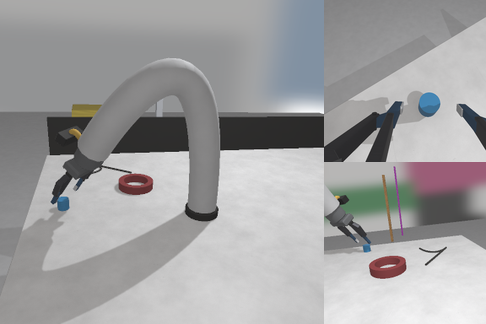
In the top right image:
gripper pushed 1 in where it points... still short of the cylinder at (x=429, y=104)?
No
